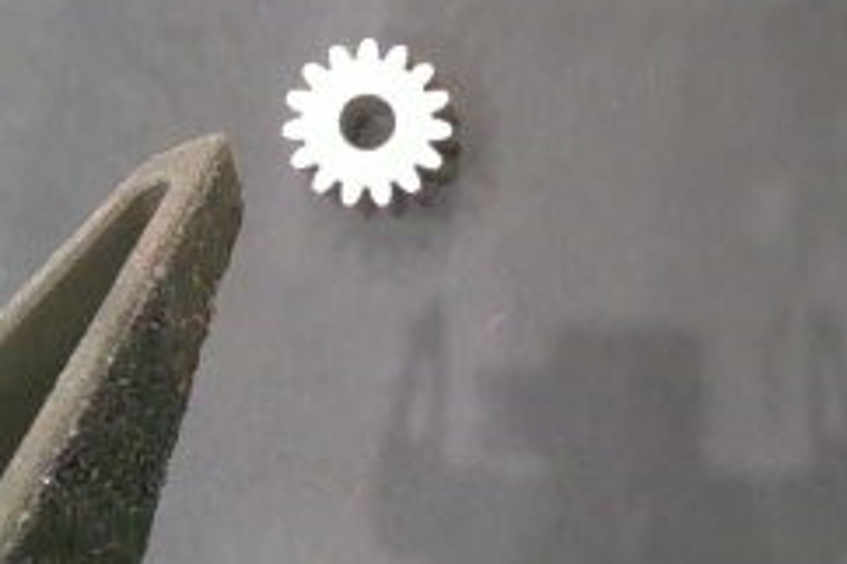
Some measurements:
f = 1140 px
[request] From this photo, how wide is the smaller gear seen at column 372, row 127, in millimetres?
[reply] 41 millimetres
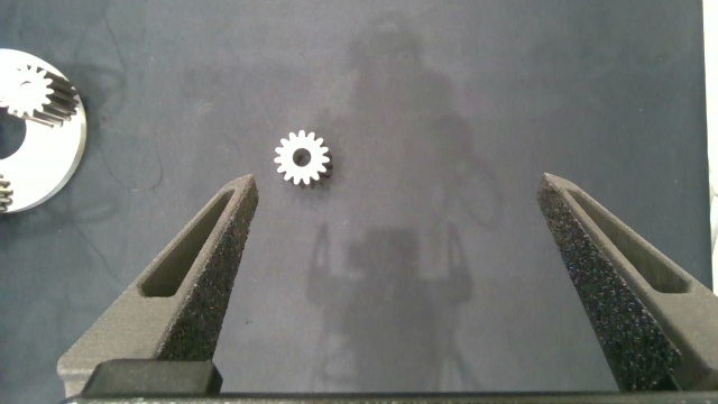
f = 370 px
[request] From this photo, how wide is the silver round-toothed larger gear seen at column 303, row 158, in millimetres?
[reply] 39 millimetres
